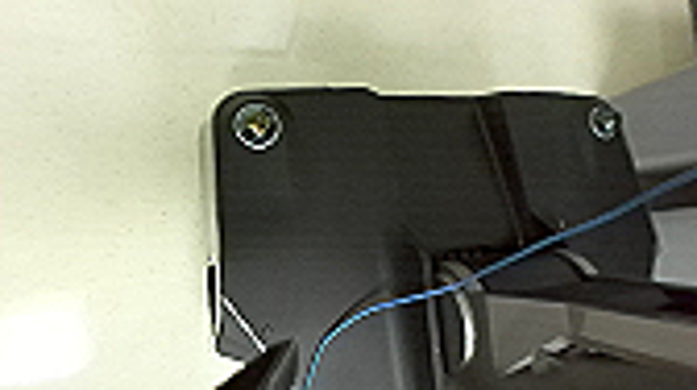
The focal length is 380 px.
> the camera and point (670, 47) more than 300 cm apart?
No
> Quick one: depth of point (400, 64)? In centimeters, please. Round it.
It's roughly 85 cm from the lens.
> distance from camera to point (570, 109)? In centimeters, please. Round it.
Depth: 59 cm.
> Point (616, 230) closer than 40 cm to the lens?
No
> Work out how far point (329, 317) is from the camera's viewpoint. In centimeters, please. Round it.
Somewhere near 42 cm.
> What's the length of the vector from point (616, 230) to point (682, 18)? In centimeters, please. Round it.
I'd say 104 cm.
